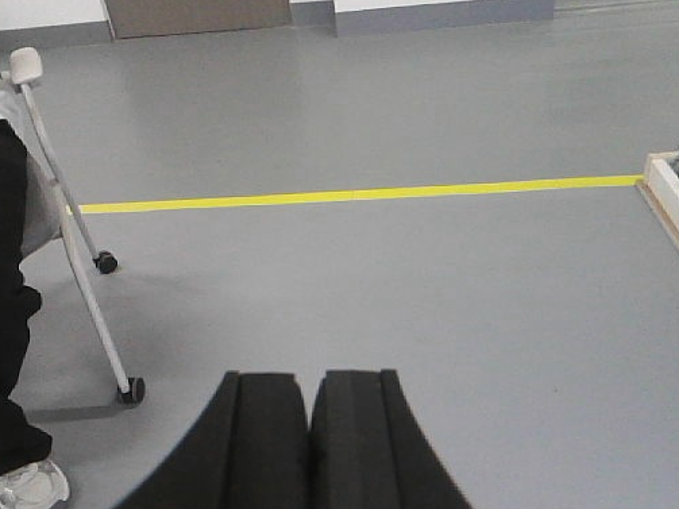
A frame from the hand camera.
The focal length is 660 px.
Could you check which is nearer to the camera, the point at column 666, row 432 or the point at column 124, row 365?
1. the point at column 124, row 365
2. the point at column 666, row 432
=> 2
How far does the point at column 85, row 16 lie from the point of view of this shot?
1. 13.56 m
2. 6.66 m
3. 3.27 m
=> 3
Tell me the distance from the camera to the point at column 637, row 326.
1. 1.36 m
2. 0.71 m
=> 1
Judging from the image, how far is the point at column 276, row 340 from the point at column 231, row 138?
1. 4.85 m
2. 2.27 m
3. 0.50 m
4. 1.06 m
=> 4
